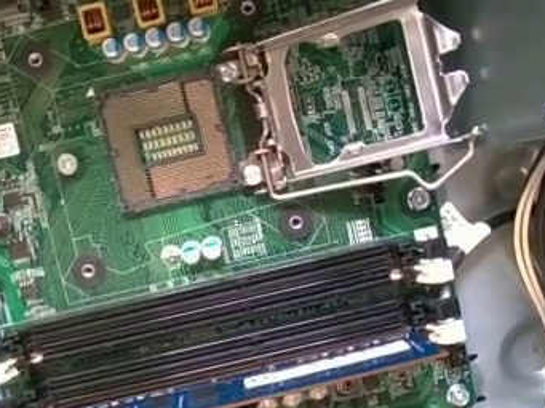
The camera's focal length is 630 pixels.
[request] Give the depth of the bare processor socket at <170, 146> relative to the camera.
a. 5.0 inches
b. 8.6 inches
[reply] b.
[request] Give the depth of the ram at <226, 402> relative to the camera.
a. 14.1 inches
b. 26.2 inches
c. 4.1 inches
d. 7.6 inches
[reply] d.
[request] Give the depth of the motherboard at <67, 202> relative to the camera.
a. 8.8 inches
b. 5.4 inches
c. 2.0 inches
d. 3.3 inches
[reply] a.
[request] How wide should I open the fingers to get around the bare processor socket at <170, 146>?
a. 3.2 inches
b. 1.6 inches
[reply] b.
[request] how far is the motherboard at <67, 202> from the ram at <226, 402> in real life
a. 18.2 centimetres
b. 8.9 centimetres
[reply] b.
